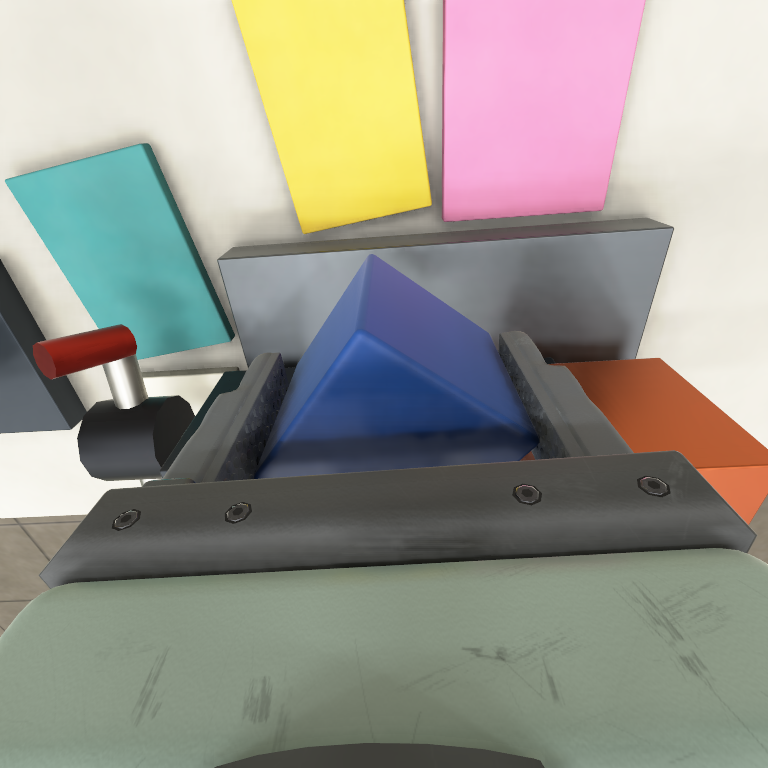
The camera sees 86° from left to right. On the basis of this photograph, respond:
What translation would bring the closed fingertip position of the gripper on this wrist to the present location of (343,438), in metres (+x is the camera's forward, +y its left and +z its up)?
(-0.053, 0.014, -0.023)

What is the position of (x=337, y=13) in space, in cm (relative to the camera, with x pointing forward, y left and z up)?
(26.7, 3.0, 24.3)

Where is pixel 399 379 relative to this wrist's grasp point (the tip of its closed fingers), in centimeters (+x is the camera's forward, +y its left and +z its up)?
(-6.3, -0.1, -0.7)

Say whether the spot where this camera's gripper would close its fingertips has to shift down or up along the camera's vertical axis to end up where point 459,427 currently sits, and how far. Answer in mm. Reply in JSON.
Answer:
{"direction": "down", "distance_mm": 19}

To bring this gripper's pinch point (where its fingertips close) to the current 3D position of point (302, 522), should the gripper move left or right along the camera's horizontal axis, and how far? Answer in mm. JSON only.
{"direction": "left", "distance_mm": 16}

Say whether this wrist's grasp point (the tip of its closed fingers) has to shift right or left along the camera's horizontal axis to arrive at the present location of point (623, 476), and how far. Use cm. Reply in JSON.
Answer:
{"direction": "right", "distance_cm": 3.9}

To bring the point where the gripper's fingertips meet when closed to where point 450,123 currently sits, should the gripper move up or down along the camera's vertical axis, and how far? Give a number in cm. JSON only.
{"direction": "up", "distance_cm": 18.3}

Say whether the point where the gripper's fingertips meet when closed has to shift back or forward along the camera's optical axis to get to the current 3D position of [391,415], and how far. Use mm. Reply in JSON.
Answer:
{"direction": "back", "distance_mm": 57}

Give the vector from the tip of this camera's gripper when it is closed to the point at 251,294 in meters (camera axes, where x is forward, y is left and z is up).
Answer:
(0.179, 0.114, 0.067)

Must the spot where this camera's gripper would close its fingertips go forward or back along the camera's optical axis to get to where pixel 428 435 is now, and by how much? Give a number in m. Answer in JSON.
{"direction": "back", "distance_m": 0.054}

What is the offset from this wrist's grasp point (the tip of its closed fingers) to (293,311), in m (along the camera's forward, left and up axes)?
(0.187, 0.081, 0.055)

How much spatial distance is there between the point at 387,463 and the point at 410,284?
69mm

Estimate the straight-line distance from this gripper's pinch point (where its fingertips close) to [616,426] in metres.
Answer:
0.19

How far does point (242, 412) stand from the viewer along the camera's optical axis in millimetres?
125

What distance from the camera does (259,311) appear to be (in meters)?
0.35

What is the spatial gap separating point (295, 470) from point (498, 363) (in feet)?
0.25

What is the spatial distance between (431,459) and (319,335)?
2.77 inches

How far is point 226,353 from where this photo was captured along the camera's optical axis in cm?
41.8

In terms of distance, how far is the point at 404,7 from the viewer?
0.873ft

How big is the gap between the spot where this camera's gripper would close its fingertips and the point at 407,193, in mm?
216
